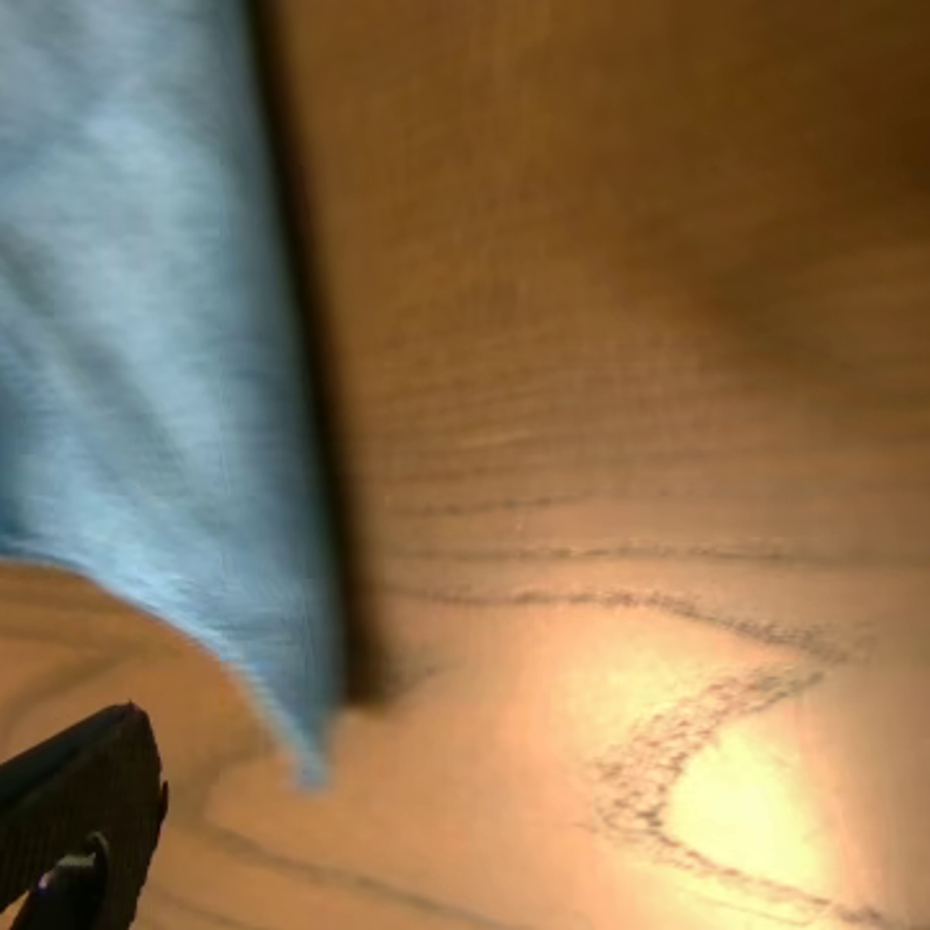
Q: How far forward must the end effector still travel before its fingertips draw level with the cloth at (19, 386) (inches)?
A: ~5.9 inches.
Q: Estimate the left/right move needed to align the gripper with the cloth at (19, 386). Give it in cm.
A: Left: 14.8 centimeters.
